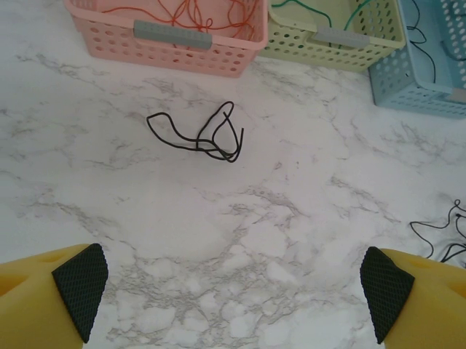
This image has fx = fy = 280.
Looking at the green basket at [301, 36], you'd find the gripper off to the left in this shot.
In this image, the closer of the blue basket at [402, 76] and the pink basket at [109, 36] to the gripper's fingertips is the pink basket.
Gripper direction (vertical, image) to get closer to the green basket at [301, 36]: up.
